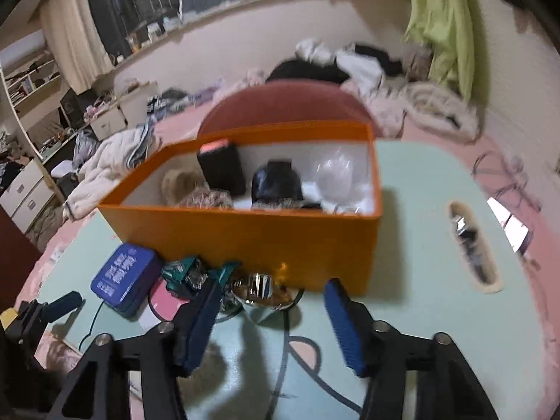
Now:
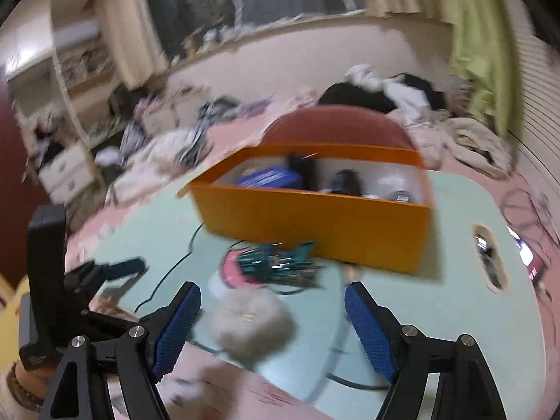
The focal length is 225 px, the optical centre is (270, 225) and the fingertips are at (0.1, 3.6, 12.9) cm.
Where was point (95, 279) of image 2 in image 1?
[37, 324]
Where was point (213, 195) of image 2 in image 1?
[125, 216]
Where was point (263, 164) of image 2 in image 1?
[189, 162]
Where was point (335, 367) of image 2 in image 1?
[278, 415]
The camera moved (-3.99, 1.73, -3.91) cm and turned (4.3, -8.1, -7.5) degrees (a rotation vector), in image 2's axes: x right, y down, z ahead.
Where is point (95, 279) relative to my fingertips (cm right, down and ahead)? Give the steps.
Match in image 1: (37, 324)
Lens distortion: too large to triangulate
Depth ~ 16.2 cm
Right of the camera ~ -16.8 cm
Down from the camera ~ 5.2 cm
From the fingertips = (right, down, depth) - fingertips = (-16.8, 5.2, 16.2) - (0.1, 3.6, 12.9) = (-16.9, 1.6, 3.3) cm
Is that point where the fingertips would close? no
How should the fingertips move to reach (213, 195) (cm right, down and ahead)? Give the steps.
Match in image 1: (125, 216)
Lens distortion: too large to triangulate
Depth ~ 21.7 cm
Right of the camera ~ -5.7 cm
Down from the camera ~ -3.0 cm
From the fingertips = (right, down, depth) - fingertips = (-5.7, -3.0, 21.7) - (0.1, 3.6, 12.9) = (-5.8, -6.6, 8.8) cm
Is that point where the fingertips would close? no
